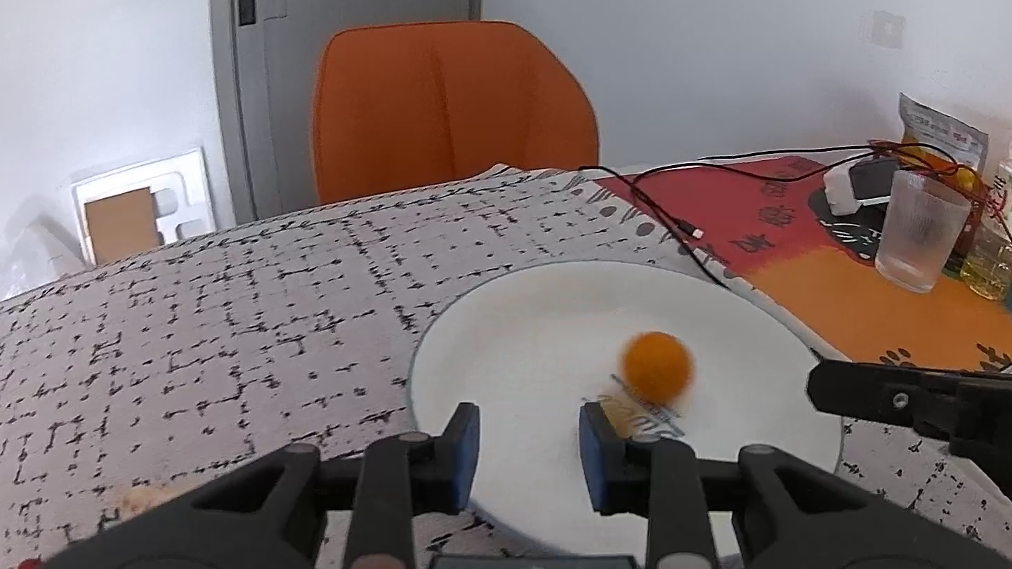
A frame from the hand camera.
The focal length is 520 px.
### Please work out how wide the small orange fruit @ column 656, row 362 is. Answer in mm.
My estimate is 37 millimeters.

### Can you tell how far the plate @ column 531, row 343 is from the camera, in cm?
28.4 centimeters from the camera.

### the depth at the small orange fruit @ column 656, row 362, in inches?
About 9.8 inches.

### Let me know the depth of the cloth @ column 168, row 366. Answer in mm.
Approximately 256 millimeters.

